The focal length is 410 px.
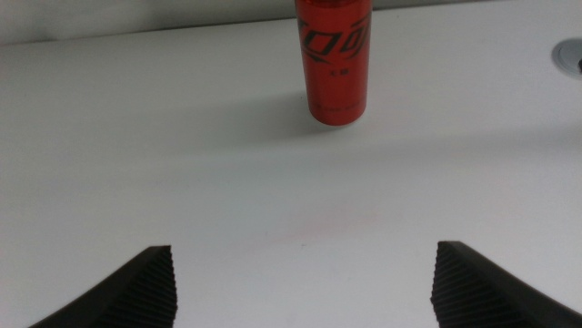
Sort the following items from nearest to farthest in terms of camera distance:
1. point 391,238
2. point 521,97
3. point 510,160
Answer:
1. point 391,238
2. point 510,160
3. point 521,97

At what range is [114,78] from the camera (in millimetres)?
470

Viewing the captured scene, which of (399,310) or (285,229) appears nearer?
(399,310)

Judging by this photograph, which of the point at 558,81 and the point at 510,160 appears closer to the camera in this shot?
the point at 510,160

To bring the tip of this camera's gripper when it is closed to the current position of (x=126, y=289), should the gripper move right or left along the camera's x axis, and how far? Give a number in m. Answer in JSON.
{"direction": "left", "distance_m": 0.042}

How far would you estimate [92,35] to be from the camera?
520 millimetres

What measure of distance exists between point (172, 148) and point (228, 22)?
20.1cm

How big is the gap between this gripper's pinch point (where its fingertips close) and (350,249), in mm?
214

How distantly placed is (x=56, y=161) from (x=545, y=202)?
44.4cm

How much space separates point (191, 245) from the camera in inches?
13.58

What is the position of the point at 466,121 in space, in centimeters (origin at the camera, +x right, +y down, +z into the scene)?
(16.7, -4.1, 37.8)

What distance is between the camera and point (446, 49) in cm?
43.2

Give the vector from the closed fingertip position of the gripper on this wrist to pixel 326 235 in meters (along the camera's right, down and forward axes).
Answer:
(0.027, 0.024, 0.215)

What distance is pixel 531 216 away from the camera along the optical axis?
322 mm

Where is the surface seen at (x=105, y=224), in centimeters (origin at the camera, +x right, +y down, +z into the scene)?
(-15.9, 5.1, 36.5)

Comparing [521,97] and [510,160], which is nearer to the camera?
[510,160]

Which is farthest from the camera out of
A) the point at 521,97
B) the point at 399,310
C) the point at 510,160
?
the point at 521,97

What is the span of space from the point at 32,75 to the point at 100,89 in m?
0.100

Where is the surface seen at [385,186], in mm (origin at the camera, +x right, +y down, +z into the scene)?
(86, 17, 352)

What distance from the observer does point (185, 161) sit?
39.3 cm

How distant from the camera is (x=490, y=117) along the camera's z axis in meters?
0.378

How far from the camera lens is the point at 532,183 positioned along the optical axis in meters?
0.337

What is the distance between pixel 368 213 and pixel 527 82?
0.209 metres

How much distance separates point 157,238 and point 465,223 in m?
0.253

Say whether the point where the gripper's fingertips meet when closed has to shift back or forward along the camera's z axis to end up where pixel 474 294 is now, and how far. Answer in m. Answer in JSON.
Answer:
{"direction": "back", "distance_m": 0.024}

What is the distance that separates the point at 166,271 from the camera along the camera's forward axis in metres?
0.112

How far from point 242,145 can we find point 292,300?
0.155 m
